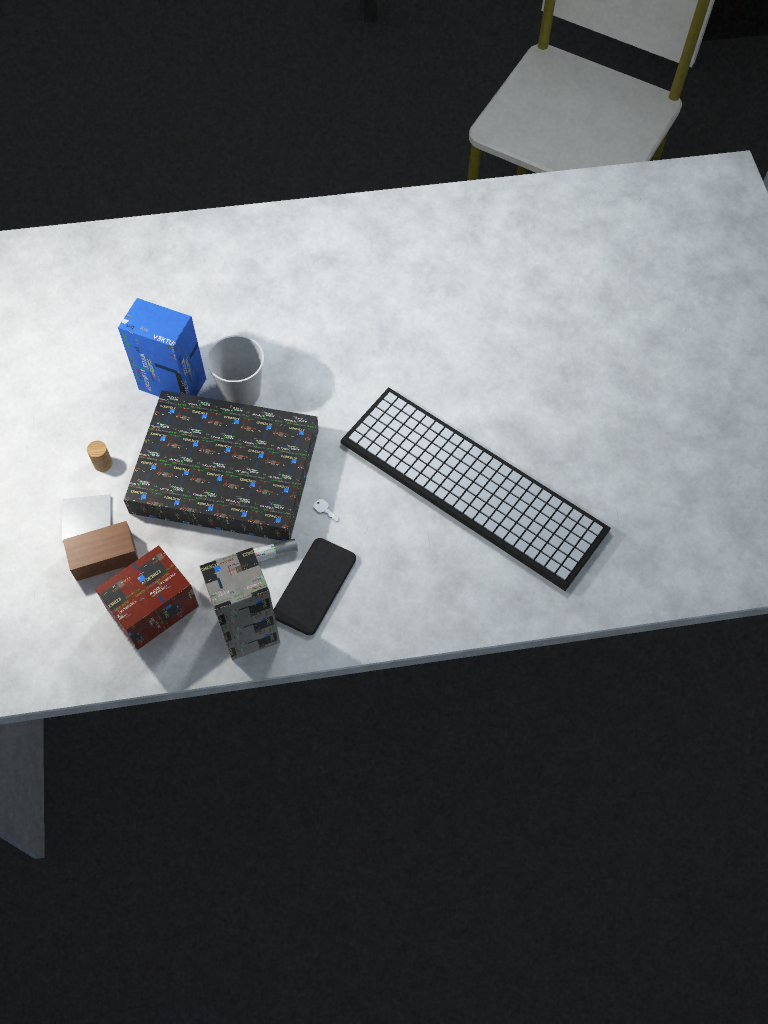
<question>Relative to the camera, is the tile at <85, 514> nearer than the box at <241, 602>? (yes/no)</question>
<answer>No</answer>
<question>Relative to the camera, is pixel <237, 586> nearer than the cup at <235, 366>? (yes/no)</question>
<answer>Yes</answer>
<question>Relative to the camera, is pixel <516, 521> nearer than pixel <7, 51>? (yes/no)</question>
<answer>Yes</answer>
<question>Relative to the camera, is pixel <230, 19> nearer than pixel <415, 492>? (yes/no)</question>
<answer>No</answer>
